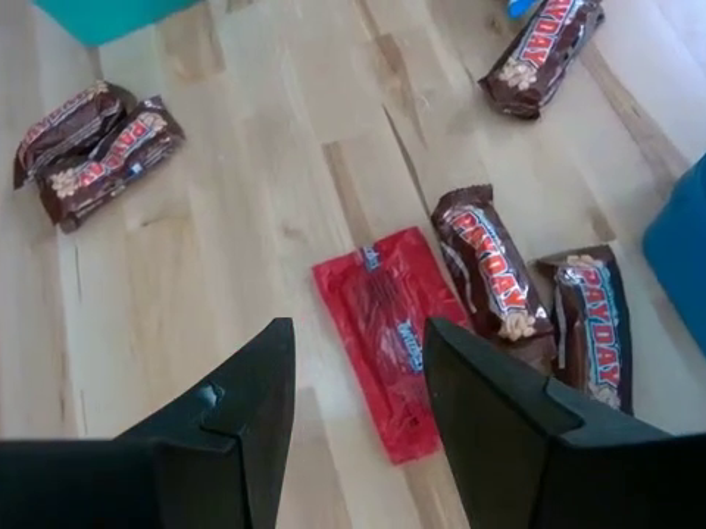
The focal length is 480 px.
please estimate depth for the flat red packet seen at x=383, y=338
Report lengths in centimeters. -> 24.6
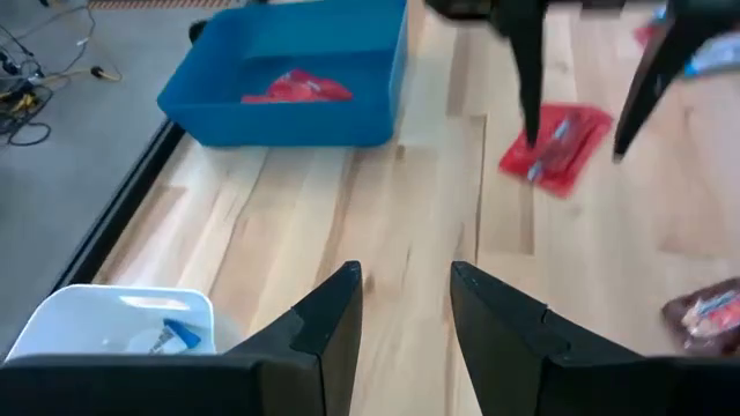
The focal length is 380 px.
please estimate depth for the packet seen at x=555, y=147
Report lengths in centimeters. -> 34.7
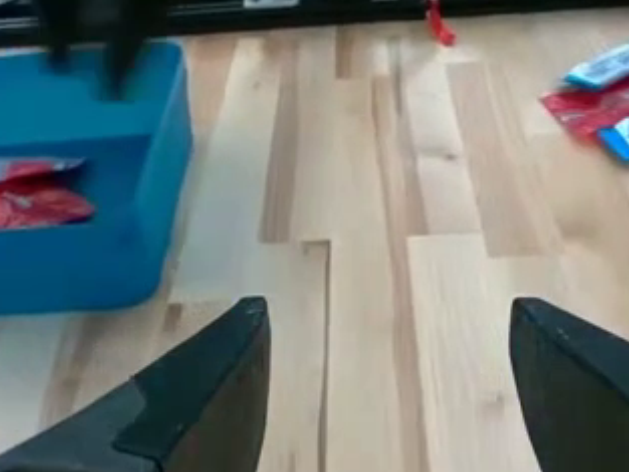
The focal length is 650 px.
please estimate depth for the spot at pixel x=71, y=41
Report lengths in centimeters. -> 29.2
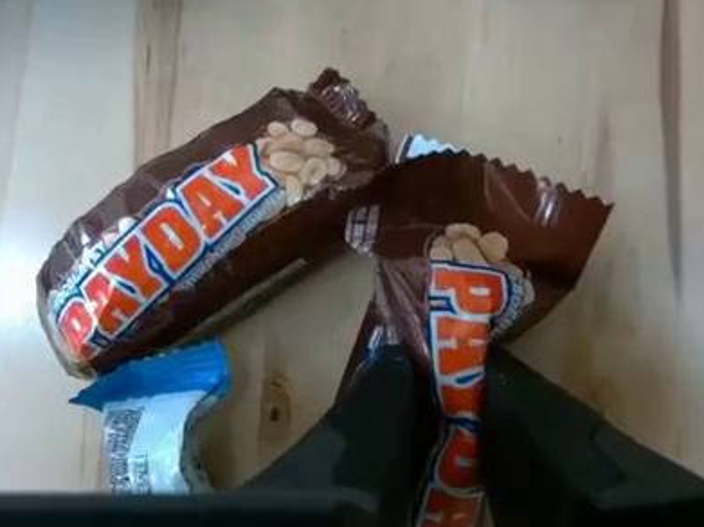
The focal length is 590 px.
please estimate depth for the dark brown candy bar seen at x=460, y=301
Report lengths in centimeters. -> 9.7
